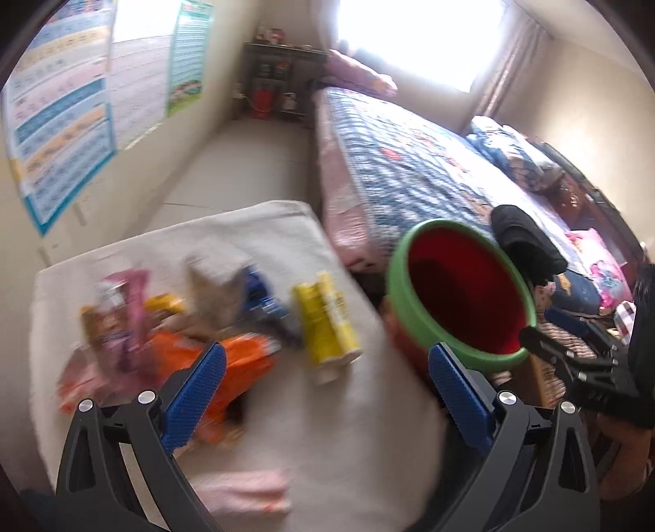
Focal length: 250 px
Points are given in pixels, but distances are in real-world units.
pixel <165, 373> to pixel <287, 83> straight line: 242.2 cm
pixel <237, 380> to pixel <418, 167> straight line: 76.2 cm
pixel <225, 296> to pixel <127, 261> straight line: 22.8 cm
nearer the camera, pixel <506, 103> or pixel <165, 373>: pixel <165, 373>
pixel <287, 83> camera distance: 175.4 cm
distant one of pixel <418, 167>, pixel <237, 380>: pixel <418, 167>
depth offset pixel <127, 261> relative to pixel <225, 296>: 7.8 cm
